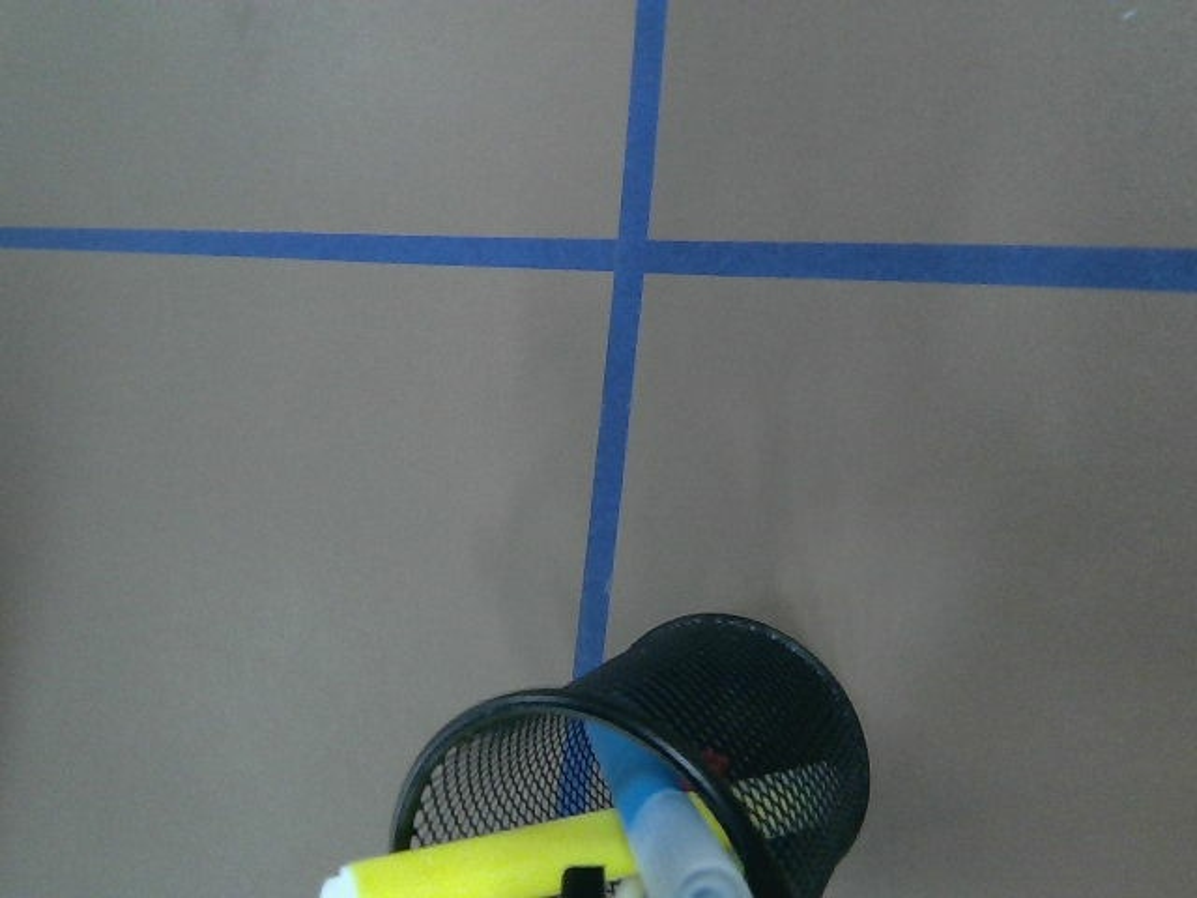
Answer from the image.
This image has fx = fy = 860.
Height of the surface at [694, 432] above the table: 0 cm.
